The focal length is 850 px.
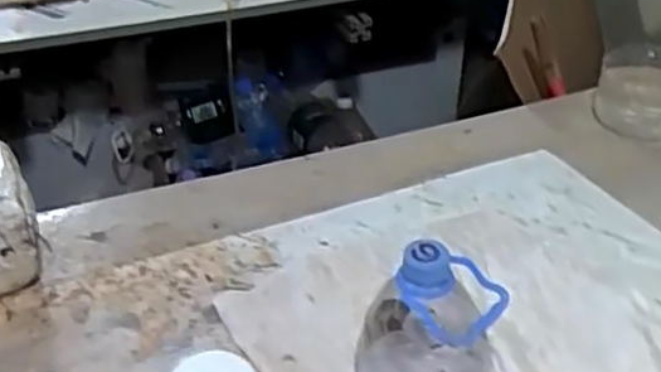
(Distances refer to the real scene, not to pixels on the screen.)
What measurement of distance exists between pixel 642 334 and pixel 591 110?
1.371 ft

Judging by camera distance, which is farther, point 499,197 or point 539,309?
point 499,197

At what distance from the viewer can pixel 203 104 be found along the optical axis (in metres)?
1.757

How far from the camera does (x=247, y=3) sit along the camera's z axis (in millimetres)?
1456

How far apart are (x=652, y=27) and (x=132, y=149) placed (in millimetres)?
1078

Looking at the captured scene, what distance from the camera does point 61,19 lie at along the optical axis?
1.445 metres

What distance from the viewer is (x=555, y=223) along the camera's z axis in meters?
0.833

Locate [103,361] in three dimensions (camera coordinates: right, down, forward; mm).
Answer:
(-180, 139, 667)

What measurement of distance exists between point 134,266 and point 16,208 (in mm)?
124

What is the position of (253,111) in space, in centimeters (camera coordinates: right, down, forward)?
(-15.8, -15.2, 171.9)

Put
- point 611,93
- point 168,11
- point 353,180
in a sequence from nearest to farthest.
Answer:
point 353,180
point 611,93
point 168,11

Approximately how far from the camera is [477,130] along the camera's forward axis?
100.0cm

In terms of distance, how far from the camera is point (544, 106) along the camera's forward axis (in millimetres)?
1063

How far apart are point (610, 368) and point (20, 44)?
1072mm

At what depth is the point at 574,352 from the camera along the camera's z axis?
678mm

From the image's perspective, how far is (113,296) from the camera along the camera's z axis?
73.8cm

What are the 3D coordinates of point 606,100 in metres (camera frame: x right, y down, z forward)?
(0.325, -0.102, 1.026)

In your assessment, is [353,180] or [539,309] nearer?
[539,309]

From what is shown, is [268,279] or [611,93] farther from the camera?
[611,93]

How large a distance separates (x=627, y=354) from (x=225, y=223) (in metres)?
0.381

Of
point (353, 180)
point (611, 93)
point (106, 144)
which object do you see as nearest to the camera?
point (353, 180)

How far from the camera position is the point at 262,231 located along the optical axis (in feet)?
2.689

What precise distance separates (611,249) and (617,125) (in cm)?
24.6
